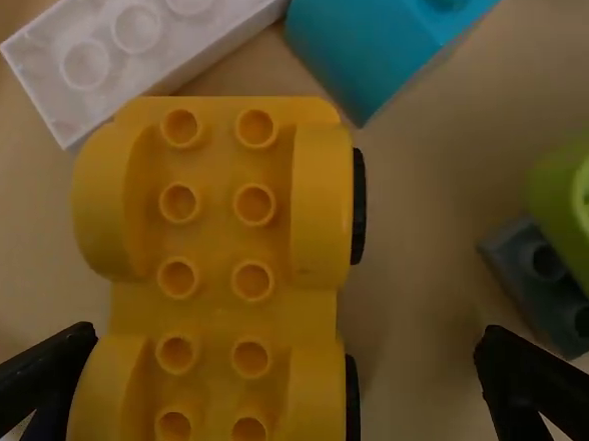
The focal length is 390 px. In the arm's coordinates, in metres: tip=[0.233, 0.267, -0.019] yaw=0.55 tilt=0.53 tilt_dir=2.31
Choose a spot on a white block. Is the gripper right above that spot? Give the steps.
White block: pixel (161, 16)
Going straight down, the gripper lands at: (288, 346)
Offset right in the picture: about -0.031 m
Offset up in the picture: about 0.083 m
Picture right, in the arm's axes = (cos(yaw), sin(yaw)) = (cos(0.55), sin(0.55)) = (0.853, 0.523)
Picture up, in the arm's axes = (-sin(yaw), cos(yaw)) = (-0.523, 0.853)
Move = offset right * picture right + offset up * picture up = -0.031 * (0.853, 0.523) + 0.083 * (-0.523, 0.853) = (-0.070, 0.055) m
Target = tip + move = (0.233, 0.267) + (-0.070, 0.055) = (0.163, 0.322) m
Length of the move = sqrt((-0.070)^2 + 0.055^2) = 0.089 m
Lined up (within 0.02 m)? 0.089 >= 0.02, so no
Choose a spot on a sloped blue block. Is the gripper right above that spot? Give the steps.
Sloped blue block: pixel (364, 20)
Going straight down, the gripper lands at: (288, 346)
Offset right in the picture: about 0.019 m
Offset up in the picture: about 0.073 m
Picture right, in the arm's axes = (cos(yaw), sin(yaw)) = (cos(0.55), sin(0.55)) = (0.853, 0.523)
Picture up, in the arm's axes = (-sin(yaw), cos(yaw)) = (-0.523, 0.853)
Move = offset right * picture right + offset up * picture up = 0.019 * (0.853, 0.523) + 0.073 * (-0.523, 0.853) = (-0.022, 0.072) m
Target = tip + move = (0.233, 0.267) + (-0.022, 0.072) = (0.211, 0.339) m
Length of the move = sqrt((-0.022)^2 + 0.072^2) = 0.075 m
Lined up (within 0.02 m)? 0.075 >= 0.02, so no
